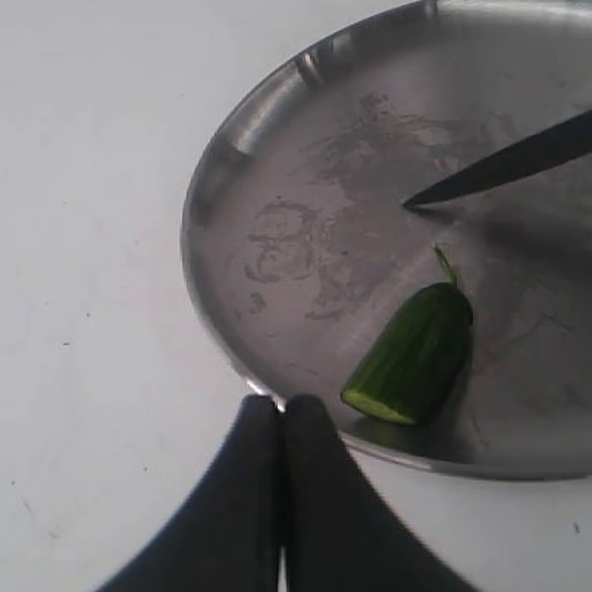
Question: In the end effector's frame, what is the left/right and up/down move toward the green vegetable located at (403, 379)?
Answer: right: 36 mm; down: 34 mm

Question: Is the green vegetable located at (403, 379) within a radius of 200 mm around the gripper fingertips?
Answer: yes

